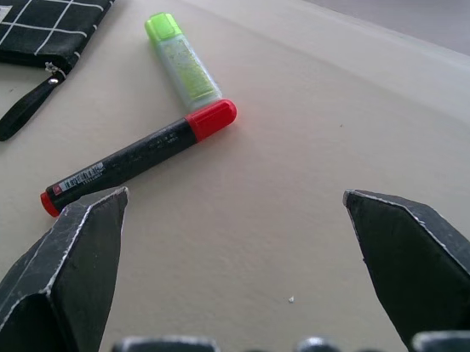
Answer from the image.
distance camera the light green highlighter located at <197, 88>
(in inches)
8.5 inches
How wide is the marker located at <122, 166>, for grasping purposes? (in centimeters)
1.7 centimeters
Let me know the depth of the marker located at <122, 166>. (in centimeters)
19.1 centimeters
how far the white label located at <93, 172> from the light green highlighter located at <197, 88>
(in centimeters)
8.3 centimeters
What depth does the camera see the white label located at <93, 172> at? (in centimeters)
18.9 centimeters
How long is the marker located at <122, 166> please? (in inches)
4.8 inches
